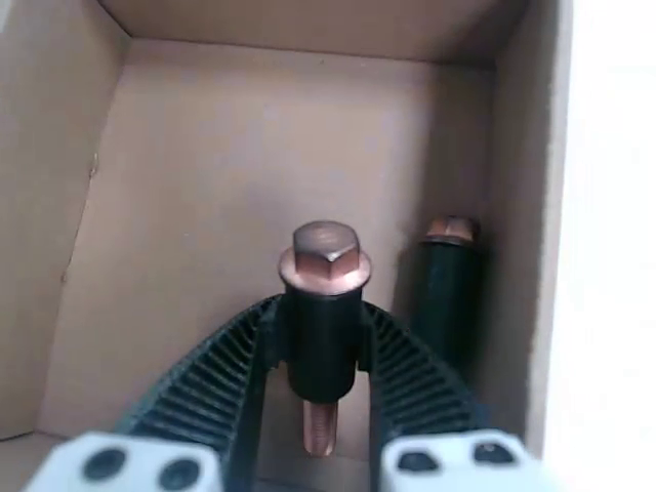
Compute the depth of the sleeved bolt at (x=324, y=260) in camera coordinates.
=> 10.3 cm
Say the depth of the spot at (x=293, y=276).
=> 10.8 cm
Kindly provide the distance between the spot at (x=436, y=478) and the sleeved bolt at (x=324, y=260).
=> 4.9 cm
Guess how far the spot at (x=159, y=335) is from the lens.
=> 16.0 cm
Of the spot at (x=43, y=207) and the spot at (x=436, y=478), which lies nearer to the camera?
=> The spot at (x=436, y=478)
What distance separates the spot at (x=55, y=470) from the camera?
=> 6.9 cm
